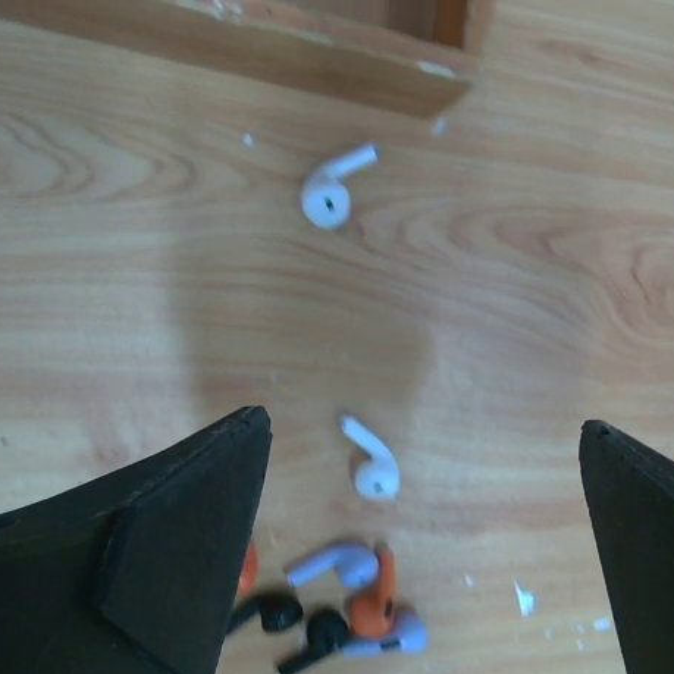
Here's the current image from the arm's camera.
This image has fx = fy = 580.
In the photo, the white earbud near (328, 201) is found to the left of the gripper.
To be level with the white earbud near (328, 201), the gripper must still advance 7.8 centimetres.
